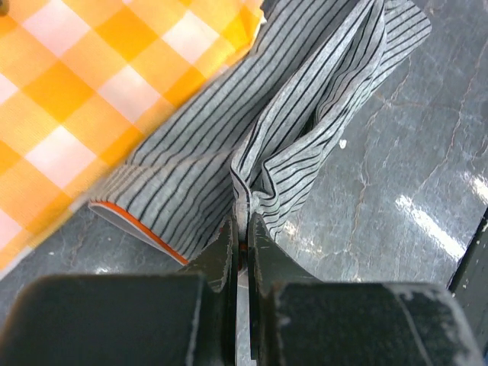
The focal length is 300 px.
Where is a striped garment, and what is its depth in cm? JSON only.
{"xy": [246, 148], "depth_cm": 15.8}
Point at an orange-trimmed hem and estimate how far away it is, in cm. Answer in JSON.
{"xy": [109, 205], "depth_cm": 14.0}
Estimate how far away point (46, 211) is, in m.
0.15
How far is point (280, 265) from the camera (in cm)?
8.5
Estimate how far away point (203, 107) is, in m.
0.18
